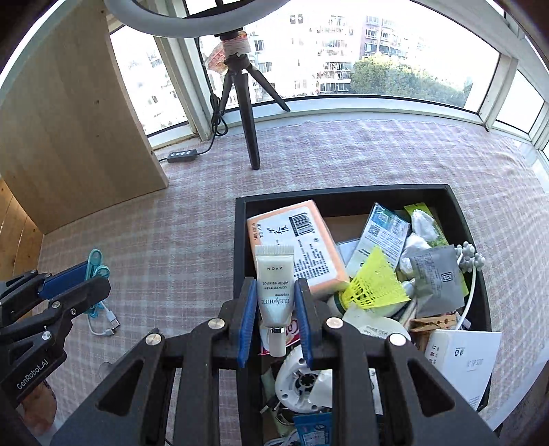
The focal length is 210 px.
Identify whichever of pixel 434,174 and pixel 378,270 lies farther from the camera.
pixel 434,174
Tell me the distance from the viewpoint to pixel 138,329. (in cm) Number only.
23.3
At what distance from the camera does pixel 397,87 appear in cm? Number only.
37.8
I want to know how far pixel 328,394 is from the camera. (in cm) Number only.
12.0
Estimate the distance that separates pixel 378,270 and pixel 434,174. (in cm) Number only.
28.5
Give me the depth of pixel 359,318. (in cm) Number only.
16.3
